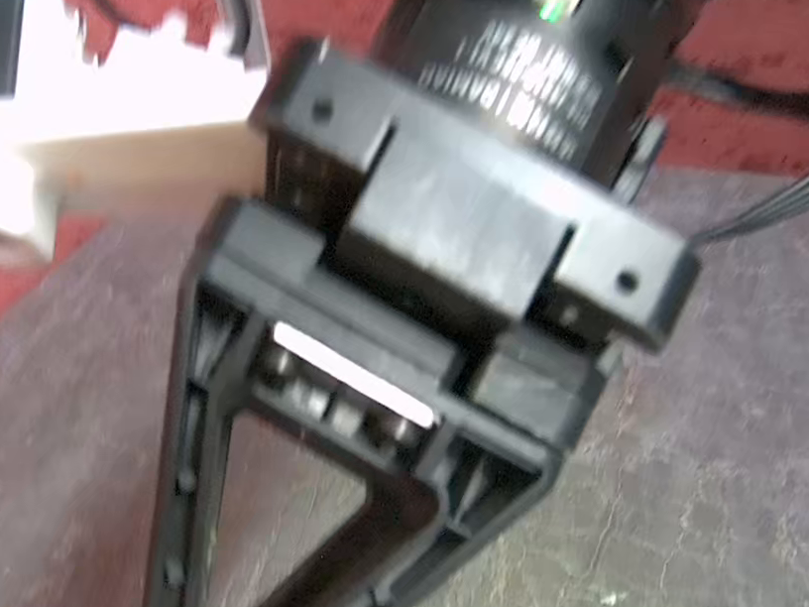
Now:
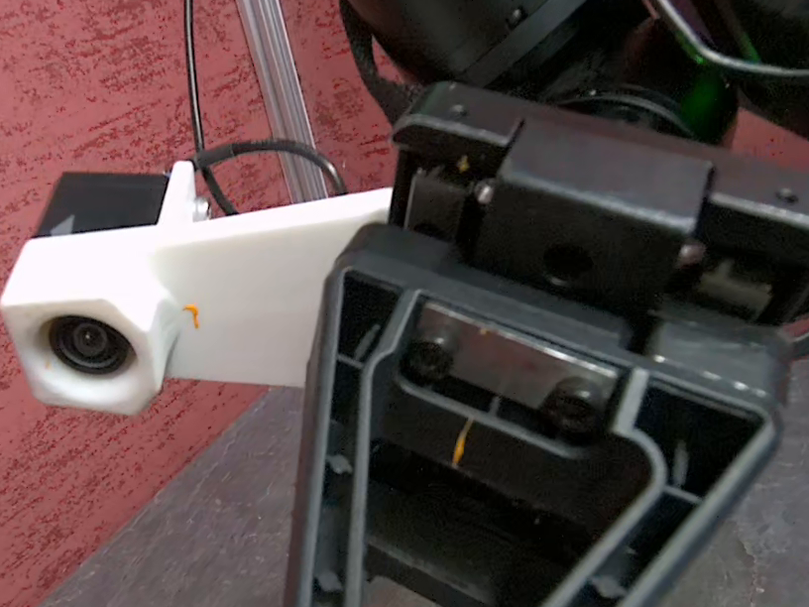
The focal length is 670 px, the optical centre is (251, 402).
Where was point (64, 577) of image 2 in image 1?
out of view
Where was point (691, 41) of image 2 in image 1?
moved
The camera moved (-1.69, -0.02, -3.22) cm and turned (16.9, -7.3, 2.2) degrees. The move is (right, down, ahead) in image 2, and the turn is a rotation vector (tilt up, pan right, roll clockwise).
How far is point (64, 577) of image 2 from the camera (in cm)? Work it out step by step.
In image 1: out of view, so can't triangulate
Estimated depth ≈ 62.0 cm
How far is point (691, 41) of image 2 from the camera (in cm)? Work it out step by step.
In image 1: it moved, so can't triangulate
Estimated depth ≈ 13.8 cm
